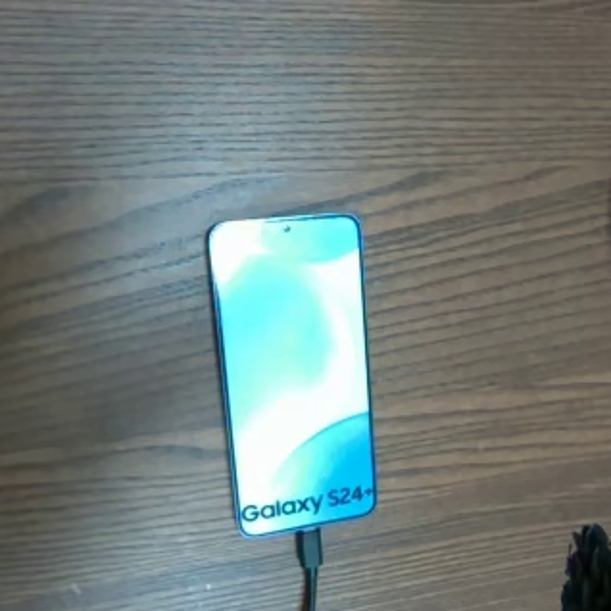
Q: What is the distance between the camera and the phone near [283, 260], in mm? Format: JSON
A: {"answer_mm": 300}
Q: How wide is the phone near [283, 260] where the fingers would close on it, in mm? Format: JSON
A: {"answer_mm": 74}
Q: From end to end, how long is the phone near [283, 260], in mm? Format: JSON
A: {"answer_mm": 158}
